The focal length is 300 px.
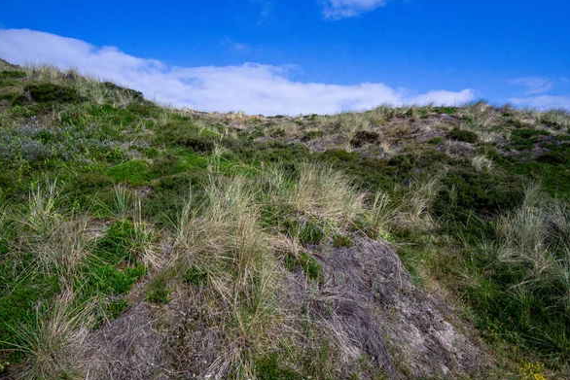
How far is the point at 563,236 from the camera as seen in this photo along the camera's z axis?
17.7 feet

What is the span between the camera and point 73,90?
10471 mm

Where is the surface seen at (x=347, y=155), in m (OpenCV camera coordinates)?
(2.09, -1.13, 10.00)

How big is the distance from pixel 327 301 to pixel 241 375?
1.32 metres

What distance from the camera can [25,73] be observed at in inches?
523

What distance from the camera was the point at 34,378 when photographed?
7.89 ft

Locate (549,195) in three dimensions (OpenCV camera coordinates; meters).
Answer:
(5.83, 0.13, 6.67)

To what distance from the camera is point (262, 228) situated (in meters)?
4.25

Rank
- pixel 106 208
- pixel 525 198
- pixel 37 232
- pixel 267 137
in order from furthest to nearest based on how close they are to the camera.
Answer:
pixel 267 137, pixel 525 198, pixel 106 208, pixel 37 232

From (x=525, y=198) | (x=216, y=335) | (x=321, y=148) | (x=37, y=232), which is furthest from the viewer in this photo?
(x=321, y=148)

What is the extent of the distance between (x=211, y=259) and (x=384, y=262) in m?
2.62

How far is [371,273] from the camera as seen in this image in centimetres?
435

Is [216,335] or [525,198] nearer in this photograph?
[216,335]

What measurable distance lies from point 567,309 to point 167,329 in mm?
4977

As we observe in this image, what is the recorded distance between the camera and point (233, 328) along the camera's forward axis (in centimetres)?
303

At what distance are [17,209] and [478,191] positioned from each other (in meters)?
8.66

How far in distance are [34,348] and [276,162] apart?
6522mm

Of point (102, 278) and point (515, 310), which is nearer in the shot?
point (102, 278)

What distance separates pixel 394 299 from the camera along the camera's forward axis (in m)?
4.09

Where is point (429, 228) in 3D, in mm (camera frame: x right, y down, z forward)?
(2989, 806, 6228)

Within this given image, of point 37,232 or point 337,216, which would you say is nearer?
point 37,232

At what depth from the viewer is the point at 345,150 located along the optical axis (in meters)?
11.3

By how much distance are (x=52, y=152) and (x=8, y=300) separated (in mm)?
4588
